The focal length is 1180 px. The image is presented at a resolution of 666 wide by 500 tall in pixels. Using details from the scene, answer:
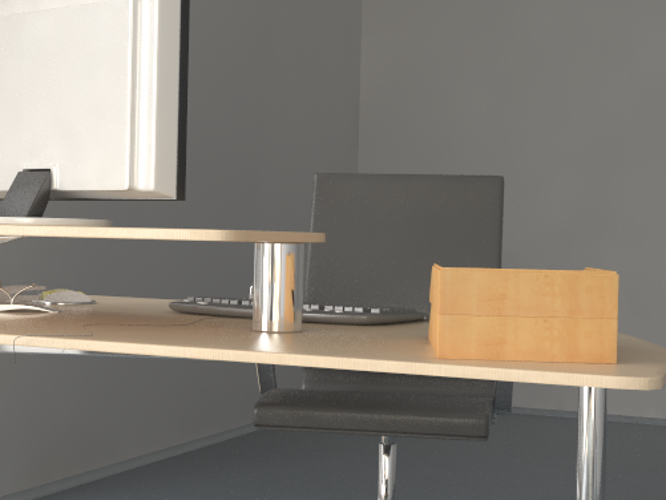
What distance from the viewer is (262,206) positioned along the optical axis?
538 centimetres

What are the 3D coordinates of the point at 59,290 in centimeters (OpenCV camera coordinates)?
(-58, 9, 249)

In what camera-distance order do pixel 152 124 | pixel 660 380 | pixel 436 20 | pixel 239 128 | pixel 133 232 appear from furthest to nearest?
1. pixel 436 20
2. pixel 239 128
3. pixel 152 124
4. pixel 133 232
5. pixel 660 380

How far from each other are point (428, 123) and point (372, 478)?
248 cm

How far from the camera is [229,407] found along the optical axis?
5142 millimetres

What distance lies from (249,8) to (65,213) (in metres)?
1.61

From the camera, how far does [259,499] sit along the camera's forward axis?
155 inches

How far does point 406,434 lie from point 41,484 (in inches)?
77.5

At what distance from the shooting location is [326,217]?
9.77ft

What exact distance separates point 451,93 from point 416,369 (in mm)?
4889

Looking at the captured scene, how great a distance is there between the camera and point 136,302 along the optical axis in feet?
8.30

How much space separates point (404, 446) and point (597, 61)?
2.24 m

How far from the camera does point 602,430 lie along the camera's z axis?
5.68 feet

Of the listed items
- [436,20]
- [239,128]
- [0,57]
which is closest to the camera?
[0,57]

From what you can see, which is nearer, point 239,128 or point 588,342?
point 588,342

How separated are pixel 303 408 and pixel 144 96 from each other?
0.87 meters

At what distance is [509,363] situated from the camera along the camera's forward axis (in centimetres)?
146

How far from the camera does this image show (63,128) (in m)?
1.87

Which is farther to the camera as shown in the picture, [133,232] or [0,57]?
[0,57]

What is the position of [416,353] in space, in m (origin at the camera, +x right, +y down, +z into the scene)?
(0.11, 0.14, 1.56)

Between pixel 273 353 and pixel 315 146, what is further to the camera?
pixel 315 146

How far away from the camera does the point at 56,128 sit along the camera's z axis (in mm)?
1882

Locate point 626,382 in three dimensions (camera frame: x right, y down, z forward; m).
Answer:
(0.34, 0.15, 1.35)
